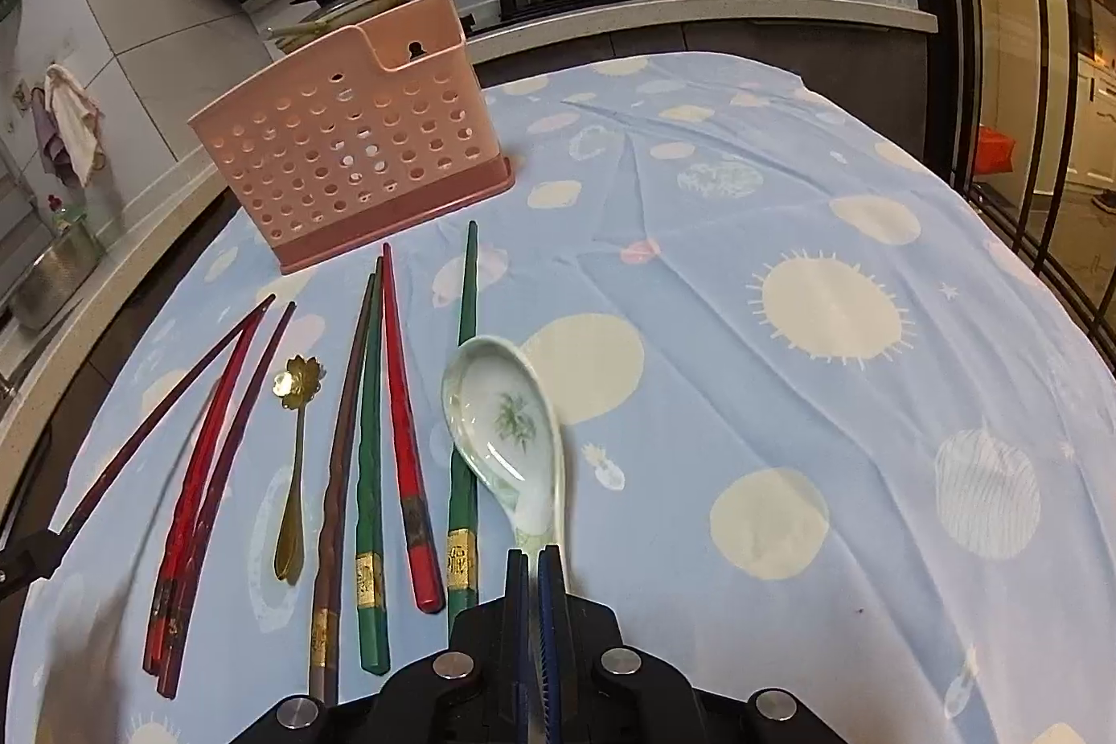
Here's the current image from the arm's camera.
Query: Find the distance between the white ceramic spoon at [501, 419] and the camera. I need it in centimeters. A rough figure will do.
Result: Roughly 16 cm from the viewpoint.
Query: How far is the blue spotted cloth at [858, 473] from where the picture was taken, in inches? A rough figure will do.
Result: Somewhere near 5 in.
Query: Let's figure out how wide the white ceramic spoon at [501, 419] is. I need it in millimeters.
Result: Approximately 30 mm.
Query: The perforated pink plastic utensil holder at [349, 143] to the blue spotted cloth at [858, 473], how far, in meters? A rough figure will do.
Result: Looks like 0.32 m.
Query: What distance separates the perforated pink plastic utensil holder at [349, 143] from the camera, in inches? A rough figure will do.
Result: 10 in from the camera.
